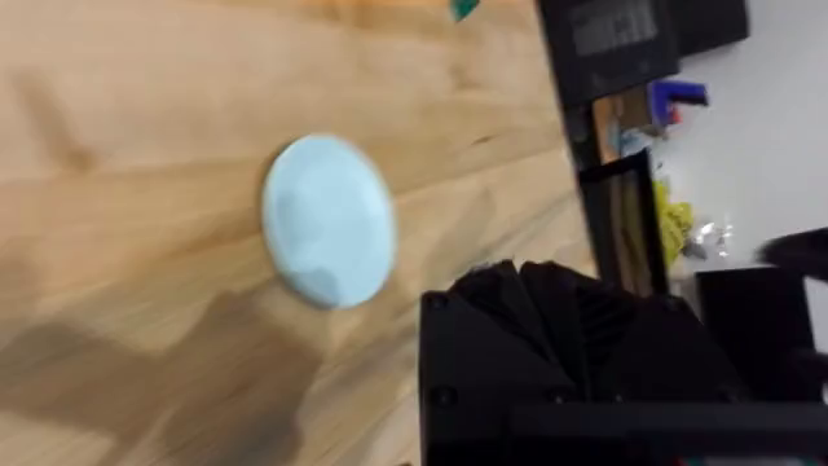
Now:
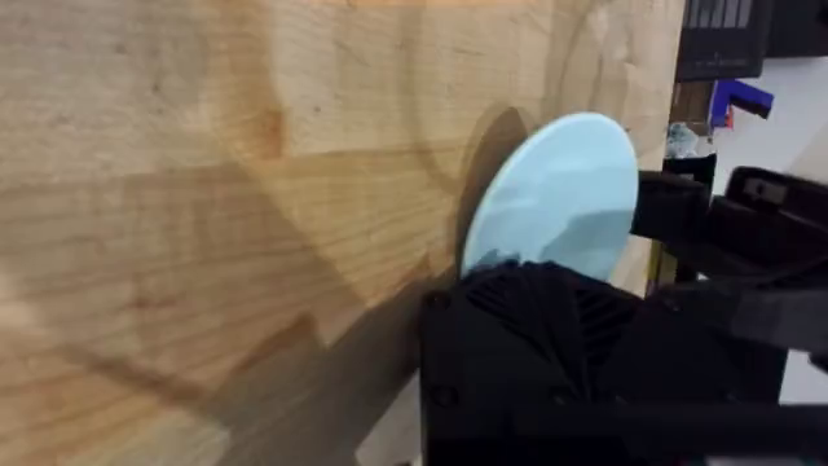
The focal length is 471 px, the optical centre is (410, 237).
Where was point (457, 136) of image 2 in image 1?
[247, 158]
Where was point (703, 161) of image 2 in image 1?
[638, 157]
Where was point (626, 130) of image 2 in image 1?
[486, 140]
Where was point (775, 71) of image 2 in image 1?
[706, 62]
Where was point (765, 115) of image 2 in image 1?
[706, 104]
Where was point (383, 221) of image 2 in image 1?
[186, 212]
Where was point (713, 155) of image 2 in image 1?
[645, 149]
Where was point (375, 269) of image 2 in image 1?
[186, 240]
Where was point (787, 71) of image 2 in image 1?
[719, 58]
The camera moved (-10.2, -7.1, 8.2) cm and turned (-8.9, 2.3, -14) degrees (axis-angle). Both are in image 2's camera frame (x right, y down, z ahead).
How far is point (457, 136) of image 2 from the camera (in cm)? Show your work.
Same point in image 1: (247, 158)
Lens distortion: small
Without the rotation = (247, 158) rotated by (8.9, -2.3, 14) degrees = (252, 37)
Shift in x = 252 − 457 = -205 px
Pixels from centre = 252 − 410 = -158 px
Depth = (focal length × move right − pixels from centre × move ahead) ÷ shift = (471 × (-10.2) − (-158) × 8.2) ÷ (-205) = (-4804.2 − (-1295.6)) ÷ (-205) = -3508.6 ÷ (-205) = 17.1 cm
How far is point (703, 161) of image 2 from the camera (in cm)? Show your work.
Same point in image 1: (638, 157)
Lens distortion: small
Without the rotation = (638, 157) rotated by (8.9, -2.3, 14) degrees = (643, 139)
Shift in x = 643 − 703 = -60 px
Pixels from centre = 643 − 410 = 233 px
Depth = (focal length × move right − pixels from centre × move ahead) ÷ shift = (471 × (-10.2) − 233 × 8.2) ÷ (-60) = (-4804.2 − 1910.6) ÷ (-60) = -6714.8 ÷ (-60) = 111.9 cm
